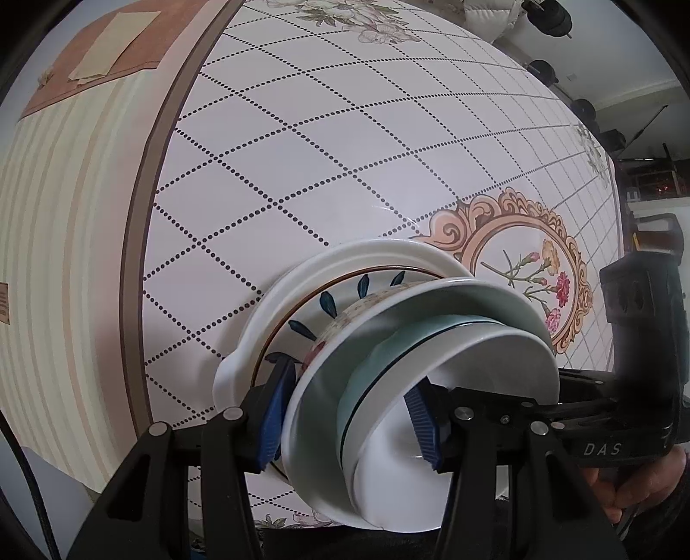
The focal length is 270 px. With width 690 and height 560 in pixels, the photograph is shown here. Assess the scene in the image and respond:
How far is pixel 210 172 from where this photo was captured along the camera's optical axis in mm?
167

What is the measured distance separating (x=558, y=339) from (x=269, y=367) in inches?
14.60

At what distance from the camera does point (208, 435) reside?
0.208 feet

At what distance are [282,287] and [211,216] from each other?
0.088 metres

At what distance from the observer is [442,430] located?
7.2 cm

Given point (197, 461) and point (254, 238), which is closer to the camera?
point (197, 461)

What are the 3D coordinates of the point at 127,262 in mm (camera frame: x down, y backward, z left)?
(-24, -153, 172)

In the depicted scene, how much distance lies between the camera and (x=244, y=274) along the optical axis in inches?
7.08

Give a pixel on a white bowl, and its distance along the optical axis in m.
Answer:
(475, 366), 0.138 m

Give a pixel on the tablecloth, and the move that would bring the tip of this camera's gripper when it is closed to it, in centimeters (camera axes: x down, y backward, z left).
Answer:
(302, 151), offset (-14.5, -5.3, 3.4)

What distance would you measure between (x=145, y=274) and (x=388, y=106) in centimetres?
25.2

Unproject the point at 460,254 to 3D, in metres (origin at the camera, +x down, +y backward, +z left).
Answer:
(-0.035, -0.224, -0.103)

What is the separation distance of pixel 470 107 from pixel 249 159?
246 mm

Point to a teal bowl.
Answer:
[367, 379]

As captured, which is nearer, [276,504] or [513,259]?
[276,504]

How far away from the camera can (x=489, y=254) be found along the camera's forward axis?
0.234 m

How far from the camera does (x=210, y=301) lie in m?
0.174

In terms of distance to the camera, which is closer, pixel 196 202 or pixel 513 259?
pixel 196 202

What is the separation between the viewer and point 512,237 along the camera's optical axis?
24.3cm

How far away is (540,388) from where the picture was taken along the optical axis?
0.112 metres
